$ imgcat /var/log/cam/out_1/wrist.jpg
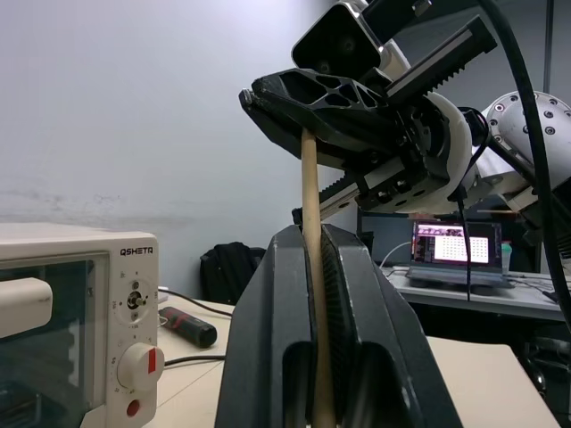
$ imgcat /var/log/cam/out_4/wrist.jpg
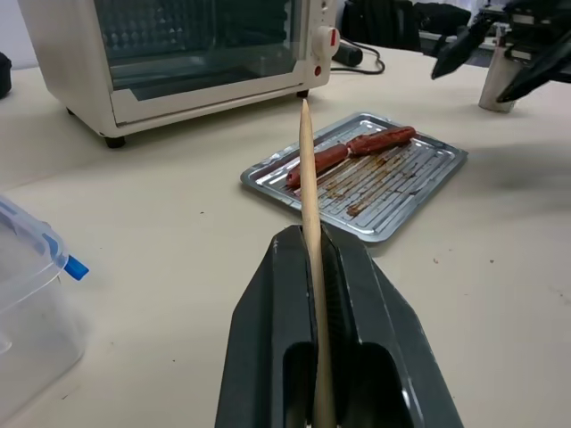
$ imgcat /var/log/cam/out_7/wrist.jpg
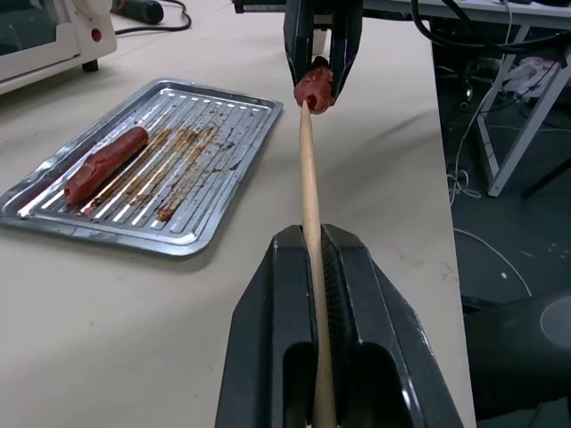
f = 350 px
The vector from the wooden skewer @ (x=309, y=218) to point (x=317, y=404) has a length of 4.8 centimetres.
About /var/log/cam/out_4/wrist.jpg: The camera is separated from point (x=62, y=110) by 44.0 centimetres.
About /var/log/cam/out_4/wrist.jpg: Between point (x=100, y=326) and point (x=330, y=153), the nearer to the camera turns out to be point (x=100, y=326).
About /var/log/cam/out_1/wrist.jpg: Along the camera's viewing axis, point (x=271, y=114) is 12.1 centimetres out.
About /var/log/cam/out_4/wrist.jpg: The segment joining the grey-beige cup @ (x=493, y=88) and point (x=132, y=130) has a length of 50.1 centimetres.
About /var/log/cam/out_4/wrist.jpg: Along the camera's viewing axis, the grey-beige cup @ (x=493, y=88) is 51.4 centimetres out.
